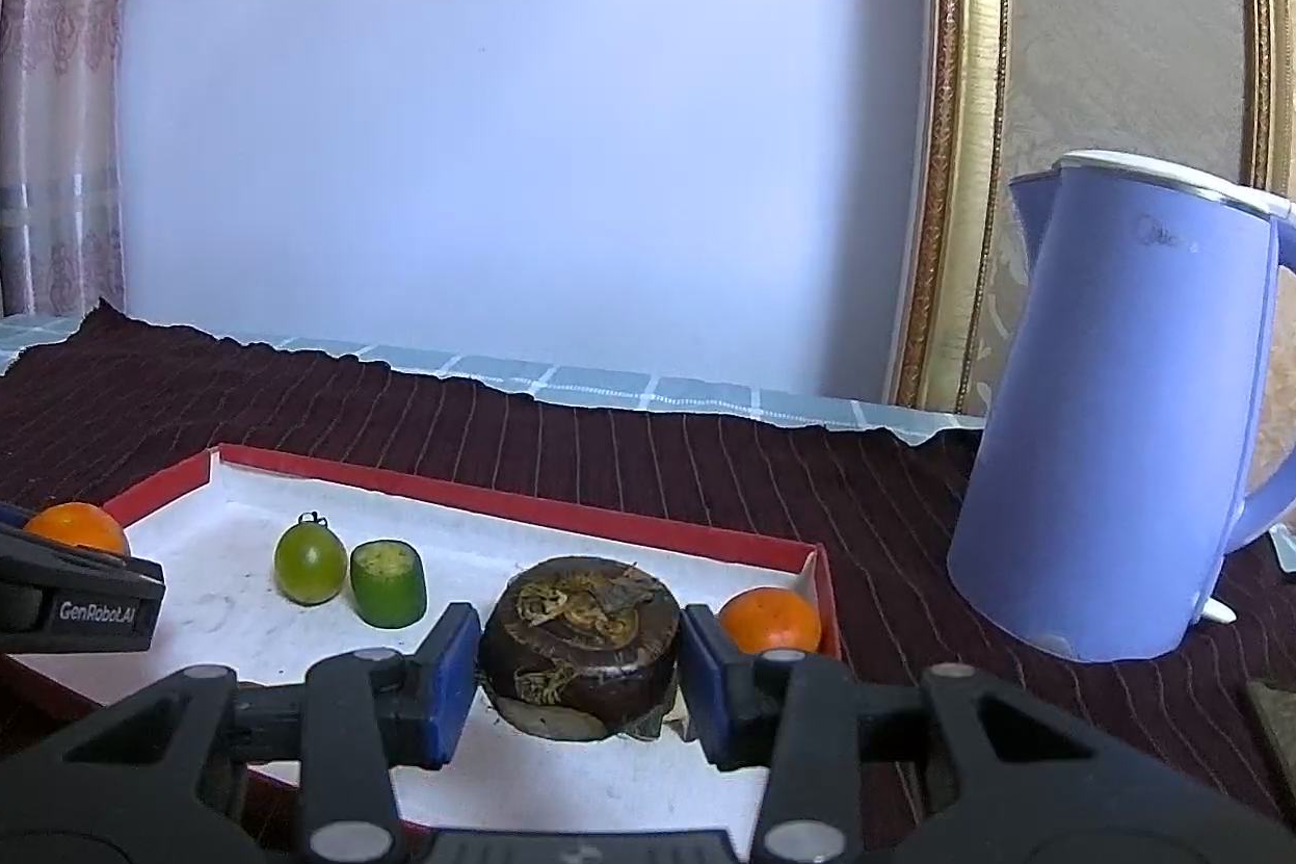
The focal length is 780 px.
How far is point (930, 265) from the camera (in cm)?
67.5
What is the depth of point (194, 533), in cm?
35.9
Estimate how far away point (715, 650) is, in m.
0.110
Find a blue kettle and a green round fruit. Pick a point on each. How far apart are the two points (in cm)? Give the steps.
Blue kettle: at (1104, 505), depth ~ 28.6 cm
Green round fruit: at (307, 552), depth ~ 31.0 cm
Difference in the image plane ~ 34.8 cm
Depth difference = 31.0 - 28.6 = 2.4 cm
Distance = sqrt(difference in the image plane**2 + depth difference**2) = sqrt(34.8**2 + 2.4**2) = 34.9 cm
